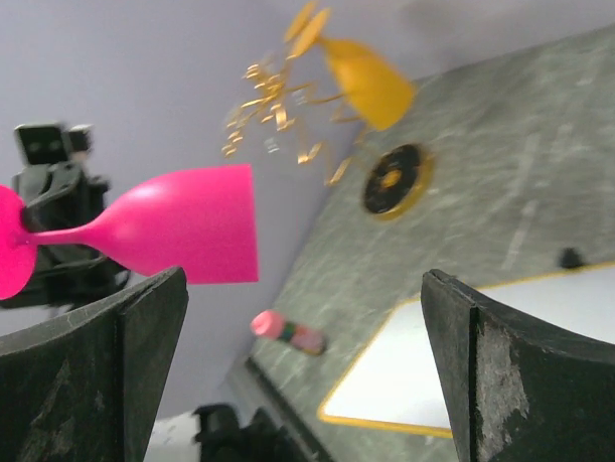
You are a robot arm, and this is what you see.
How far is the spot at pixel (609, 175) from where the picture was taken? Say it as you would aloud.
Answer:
four hundred twenty-eight millimetres
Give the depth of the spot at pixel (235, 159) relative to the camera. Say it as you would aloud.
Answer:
eight hundred fifty-eight millimetres
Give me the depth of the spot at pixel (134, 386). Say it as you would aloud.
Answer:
one hundred five millimetres
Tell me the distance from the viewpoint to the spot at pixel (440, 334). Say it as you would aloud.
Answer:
one hundred twenty-eight millimetres
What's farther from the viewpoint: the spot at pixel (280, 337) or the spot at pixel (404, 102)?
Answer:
the spot at pixel (280, 337)
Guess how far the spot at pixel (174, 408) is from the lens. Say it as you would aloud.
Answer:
eight hundred seventy-six millimetres
